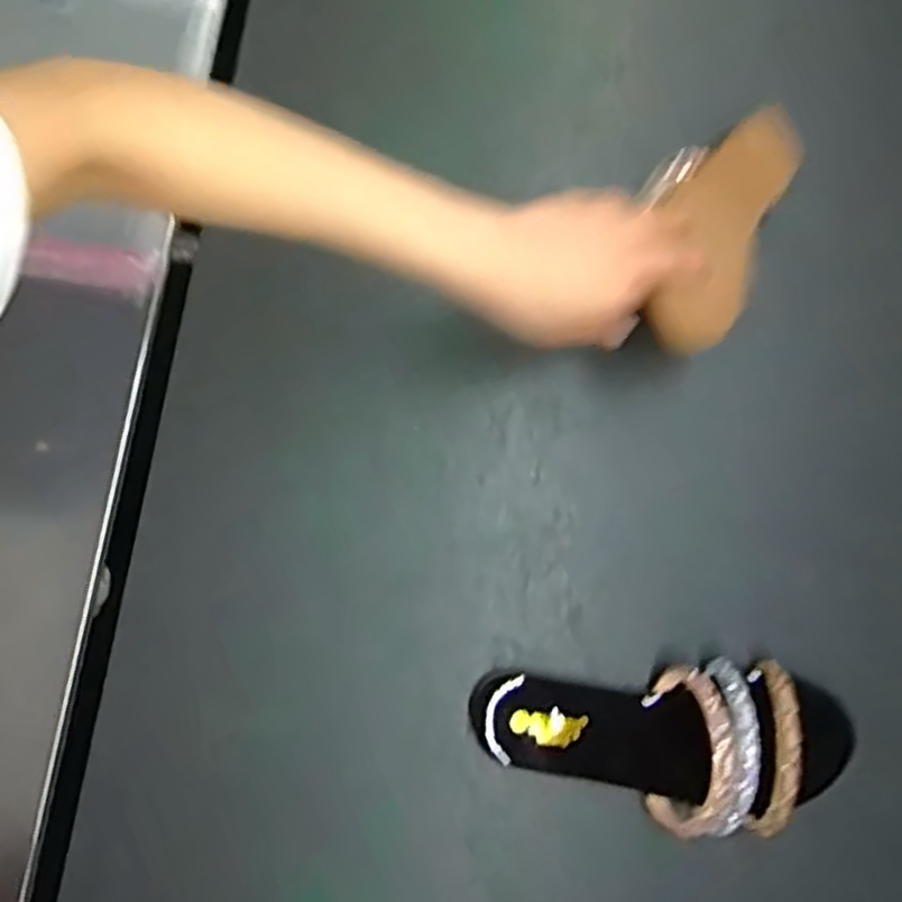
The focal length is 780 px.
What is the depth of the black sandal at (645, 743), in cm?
50.7
